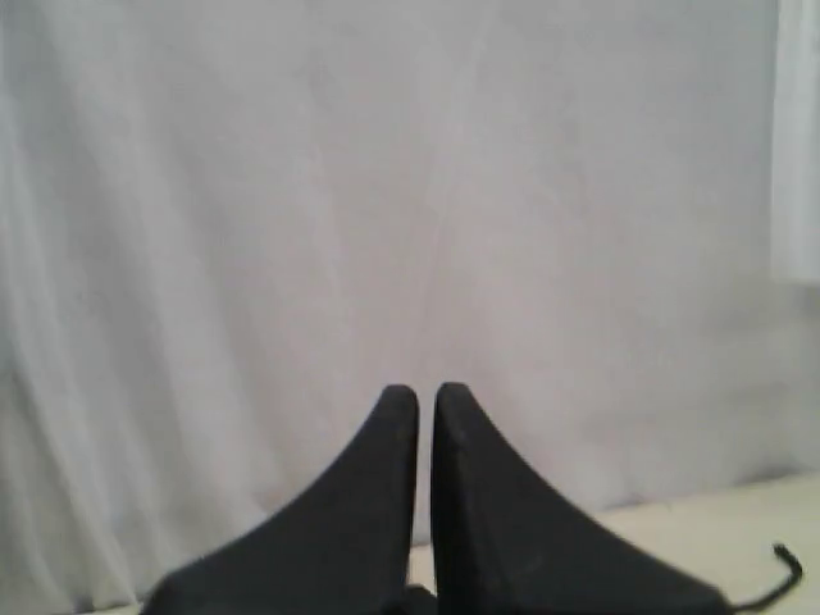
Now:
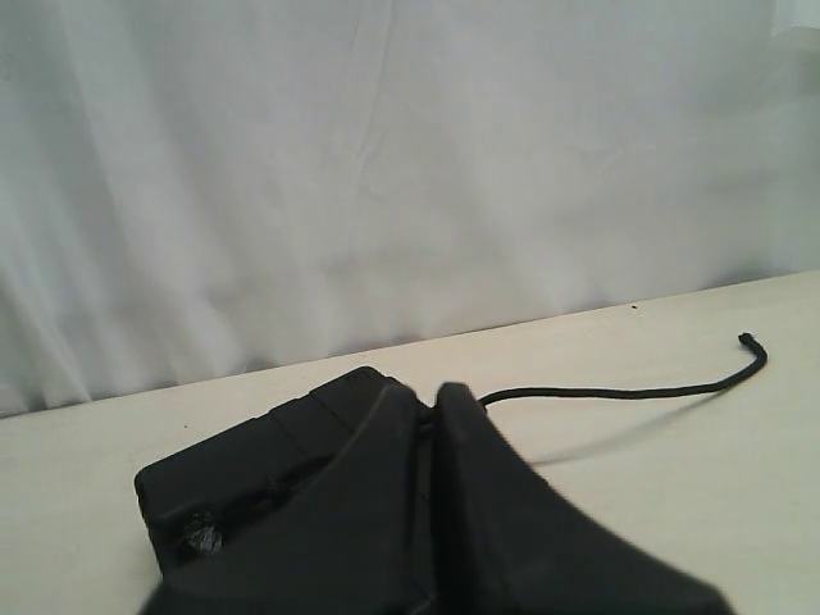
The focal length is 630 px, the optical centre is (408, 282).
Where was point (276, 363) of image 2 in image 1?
hidden
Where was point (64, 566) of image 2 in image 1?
out of view
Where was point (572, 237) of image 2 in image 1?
[602, 438]
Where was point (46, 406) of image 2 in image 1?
[93, 608]
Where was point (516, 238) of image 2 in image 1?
[550, 439]
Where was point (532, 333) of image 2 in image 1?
hidden
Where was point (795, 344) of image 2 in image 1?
out of view
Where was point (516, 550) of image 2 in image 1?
on the gripper
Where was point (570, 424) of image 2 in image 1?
out of view
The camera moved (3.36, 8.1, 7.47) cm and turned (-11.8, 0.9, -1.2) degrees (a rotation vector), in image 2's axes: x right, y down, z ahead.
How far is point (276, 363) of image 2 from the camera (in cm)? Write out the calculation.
Match in image 1: hidden, so can't triangulate
Estimated depth ~ 78.9 cm
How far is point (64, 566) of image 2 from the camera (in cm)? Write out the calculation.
Match in image 1: out of view, so can't triangulate
Estimated depth ~ 50.5 cm
